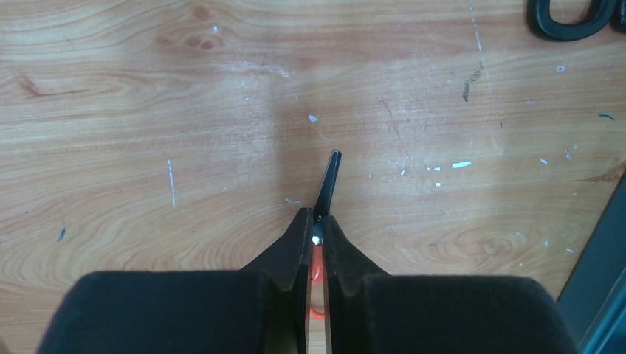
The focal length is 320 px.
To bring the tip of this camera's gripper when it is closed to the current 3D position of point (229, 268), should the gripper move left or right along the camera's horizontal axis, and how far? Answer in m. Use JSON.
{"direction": "left", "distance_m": 0.045}

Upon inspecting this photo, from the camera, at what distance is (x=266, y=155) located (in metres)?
0.141

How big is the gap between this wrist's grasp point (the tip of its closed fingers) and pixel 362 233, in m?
0.025

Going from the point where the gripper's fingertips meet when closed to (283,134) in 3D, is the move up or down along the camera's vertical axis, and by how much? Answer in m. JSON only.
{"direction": "up", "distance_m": 0.038}

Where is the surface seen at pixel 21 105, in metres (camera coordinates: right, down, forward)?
(-0.124, -0.031, 0.132)

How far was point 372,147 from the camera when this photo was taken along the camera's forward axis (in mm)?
141

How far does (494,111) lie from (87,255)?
0.205 meters

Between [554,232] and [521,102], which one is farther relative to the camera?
[554,232]

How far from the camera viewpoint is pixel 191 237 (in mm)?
156

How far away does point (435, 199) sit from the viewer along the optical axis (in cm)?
15.0

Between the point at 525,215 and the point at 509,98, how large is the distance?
0.195ft

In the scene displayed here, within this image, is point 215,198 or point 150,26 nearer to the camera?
point 150,26

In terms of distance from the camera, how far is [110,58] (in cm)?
12.6

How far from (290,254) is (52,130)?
0.403 ft

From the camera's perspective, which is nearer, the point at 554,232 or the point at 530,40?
the point at 530,40

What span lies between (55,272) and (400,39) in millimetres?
200

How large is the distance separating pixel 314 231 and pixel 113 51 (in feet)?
0.364

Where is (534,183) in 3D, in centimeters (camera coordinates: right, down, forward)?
(10.1, 0.1, 14.8)

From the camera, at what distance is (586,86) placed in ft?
0.434

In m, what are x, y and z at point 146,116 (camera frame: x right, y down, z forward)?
(-0.073, -0.027, 0.134)

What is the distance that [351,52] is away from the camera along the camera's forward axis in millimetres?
126

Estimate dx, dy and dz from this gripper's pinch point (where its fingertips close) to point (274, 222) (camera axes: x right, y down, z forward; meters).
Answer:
(-0.021, 0.002, 0.004)

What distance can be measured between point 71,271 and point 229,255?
0.273 ft

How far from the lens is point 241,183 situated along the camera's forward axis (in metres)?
0.146

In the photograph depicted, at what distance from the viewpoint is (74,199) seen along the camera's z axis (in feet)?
0.484
